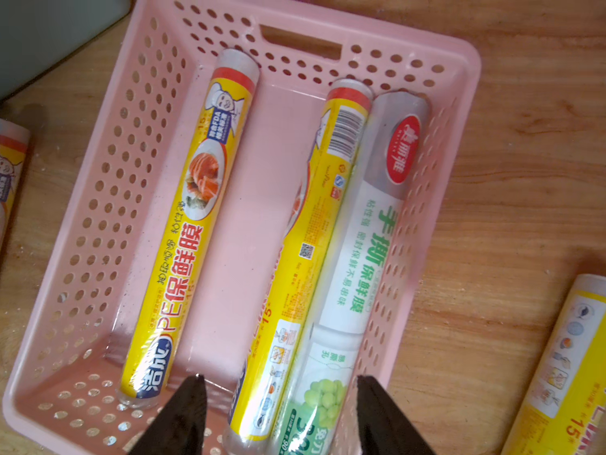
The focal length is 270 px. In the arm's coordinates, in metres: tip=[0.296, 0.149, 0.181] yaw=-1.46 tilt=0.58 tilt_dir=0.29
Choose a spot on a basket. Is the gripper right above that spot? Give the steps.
Basket: at (82, 219)
Spot straight below the gripper: (306, 323)
Offset right in the picture ~ -0.177 m
Offset up in the picture ~ 0.076 m
Picture right, in the arm's axes = (cos(yaw), sin(yaw)) = (cos(-1.46), sin(-1.46)) = (0.111, -0.994)
Picture up, in the arm's axes = (-sin(yaw), cos(yaw)) = (0.994, 0.111)
Move = offset right * picture right + offset up * picture up = -0.177 * (0.111, -0.994) + 0.076 * (0.994, 0.111) = (0.056, 0.184) m
New position = tip + move = (0.296, 0.149) + (0.056, 0.184) = (0.352, 0.333) m
Distance to move = sqrt(0.056**2 + 0.184**2) = 0.192 m
Lined up (within 0.02 m)? 0.192 >= 0.02, so no
